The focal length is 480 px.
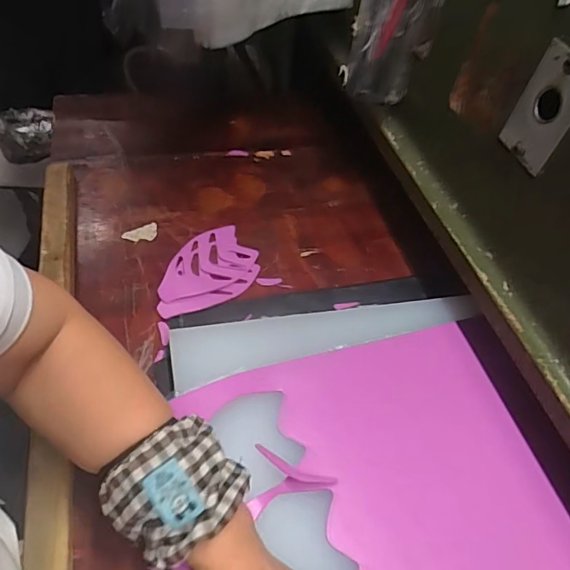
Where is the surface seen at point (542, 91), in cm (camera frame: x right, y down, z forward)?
(20.6, -15.5, 39.7)

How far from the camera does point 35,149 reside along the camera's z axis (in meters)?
0.78

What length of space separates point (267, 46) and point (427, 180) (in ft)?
2.31

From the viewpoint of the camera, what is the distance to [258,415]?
427 millimetres

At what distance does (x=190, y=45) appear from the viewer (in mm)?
853

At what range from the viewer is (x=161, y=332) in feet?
1.68

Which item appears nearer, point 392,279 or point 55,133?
point 392,279

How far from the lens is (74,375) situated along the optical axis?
302 mm

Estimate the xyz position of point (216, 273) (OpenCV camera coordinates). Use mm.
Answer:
(-82, -13, 569)

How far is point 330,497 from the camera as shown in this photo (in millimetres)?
391

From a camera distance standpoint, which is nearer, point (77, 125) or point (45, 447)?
point (45, 447)

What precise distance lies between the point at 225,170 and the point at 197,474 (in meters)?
0.50

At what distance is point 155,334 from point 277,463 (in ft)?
0.66

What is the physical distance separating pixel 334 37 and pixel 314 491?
3.086ft

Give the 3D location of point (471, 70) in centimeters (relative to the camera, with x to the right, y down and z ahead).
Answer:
(17.9, -20.6, 47.5)

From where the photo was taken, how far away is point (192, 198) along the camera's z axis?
0.66m

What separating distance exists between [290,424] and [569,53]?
1.204 ft

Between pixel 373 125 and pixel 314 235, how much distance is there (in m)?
0.15

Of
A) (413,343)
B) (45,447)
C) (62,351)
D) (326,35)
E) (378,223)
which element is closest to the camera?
(62,351)

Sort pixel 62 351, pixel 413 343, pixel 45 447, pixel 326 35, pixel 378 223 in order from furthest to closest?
pixel 326 35
pixel 378 223
pixel 413 343
pixel 45 447
pixel 62 351

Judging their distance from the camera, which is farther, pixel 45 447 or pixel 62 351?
pixel 45 447

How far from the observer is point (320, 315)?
513 mm

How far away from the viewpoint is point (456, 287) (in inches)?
22.15
